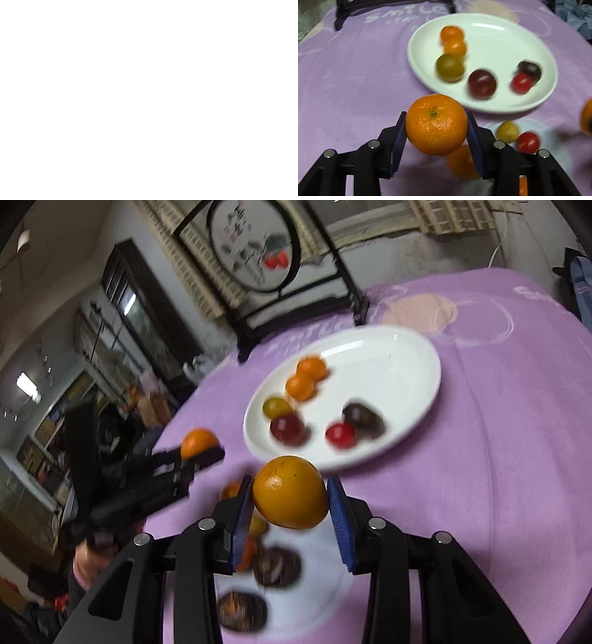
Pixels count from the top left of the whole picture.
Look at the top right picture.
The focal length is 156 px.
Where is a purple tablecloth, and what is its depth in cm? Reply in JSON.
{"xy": [340, 76], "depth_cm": 23.2}
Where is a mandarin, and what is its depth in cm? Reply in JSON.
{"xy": [436, 124], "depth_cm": 9.3}
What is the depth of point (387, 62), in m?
0.259
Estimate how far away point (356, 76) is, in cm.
23.5
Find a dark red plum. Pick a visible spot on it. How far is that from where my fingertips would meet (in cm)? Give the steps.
Where the fingertips would meet: at (435, 115), depth ~ 13.1 cm
Dark red plum: at (482, 83), depth ~ 17.7 cm
Ahead = object depth - fingertip depth = 17.7 - 13.1 = 4.6 cm
Right of the fingertips ~ 5.5 cm
Down from the fingertips ~ -2.5 cm
Distance = sqrt(ahead**2 + right**2 + down**2) = sqrt(4.6**2 + 5.5**2 + (-2.5)**2) = 7.6 cm
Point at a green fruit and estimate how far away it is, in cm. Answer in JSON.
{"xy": [450, 68], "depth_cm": 20.0}
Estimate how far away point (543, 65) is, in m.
0.230
